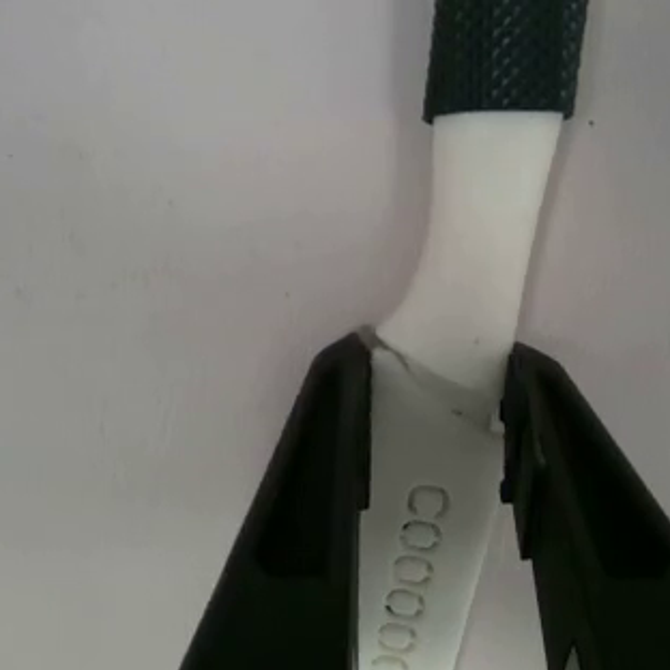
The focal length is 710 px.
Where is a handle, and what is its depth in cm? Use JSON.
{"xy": [507, 41], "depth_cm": 9.4}
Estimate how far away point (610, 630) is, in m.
0.071
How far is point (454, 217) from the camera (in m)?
0.107
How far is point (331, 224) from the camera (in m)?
0.113
